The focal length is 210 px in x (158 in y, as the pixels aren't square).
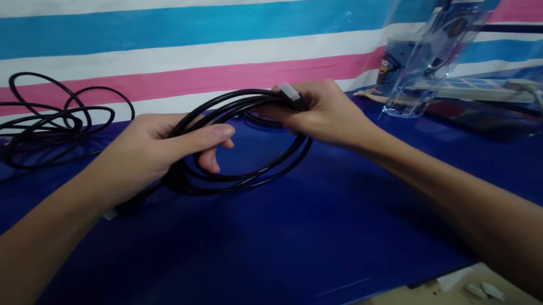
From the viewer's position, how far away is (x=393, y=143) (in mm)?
183

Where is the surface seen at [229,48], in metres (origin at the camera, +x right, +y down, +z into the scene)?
(-0.078, -0.258, 0.352)

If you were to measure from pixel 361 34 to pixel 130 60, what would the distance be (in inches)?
17.99

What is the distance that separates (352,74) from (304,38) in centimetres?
17.6

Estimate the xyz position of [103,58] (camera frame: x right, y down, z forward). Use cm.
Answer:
(-30.8, -22.7, 31.8)

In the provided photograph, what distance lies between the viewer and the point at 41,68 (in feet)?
0.994

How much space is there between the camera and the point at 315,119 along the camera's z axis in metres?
0.168

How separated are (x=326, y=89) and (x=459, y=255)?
0.204m

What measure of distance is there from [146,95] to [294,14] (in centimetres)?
34.9

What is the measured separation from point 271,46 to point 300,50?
0.061m

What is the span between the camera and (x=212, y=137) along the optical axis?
135mm

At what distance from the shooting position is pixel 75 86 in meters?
0.333

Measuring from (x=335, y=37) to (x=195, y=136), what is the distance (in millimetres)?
426

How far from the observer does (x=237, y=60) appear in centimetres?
36.3

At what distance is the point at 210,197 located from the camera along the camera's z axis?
23.3 centimetres

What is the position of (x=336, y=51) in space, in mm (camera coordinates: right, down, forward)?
(132, -273, 406)

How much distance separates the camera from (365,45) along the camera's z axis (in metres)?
0.420

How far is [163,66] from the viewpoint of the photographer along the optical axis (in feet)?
1.118
